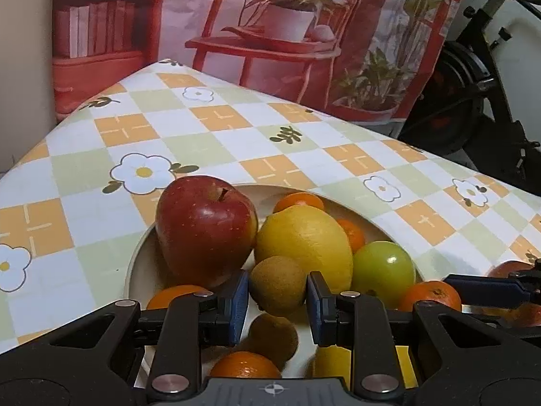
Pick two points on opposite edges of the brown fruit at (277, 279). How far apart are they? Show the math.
Actual size ≈ 2.6 cm
Endpoints: (274, 315), (280, 255)
Size in pixels = √((280 − 274)² + (315 − 255)²) = 60 px
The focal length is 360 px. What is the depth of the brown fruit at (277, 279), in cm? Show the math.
Distance from the camera = focal length × actual size / size in pixels = 360 × 2.6 / 60 = 15.6 cm
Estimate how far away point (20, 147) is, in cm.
84.2
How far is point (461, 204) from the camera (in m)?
0.386
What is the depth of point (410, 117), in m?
1.413
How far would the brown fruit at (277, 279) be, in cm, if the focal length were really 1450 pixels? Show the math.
Distance from the camera = focal length × actual size / size in pixels = 1450 × 2.6 / 60 = 62.8 cm
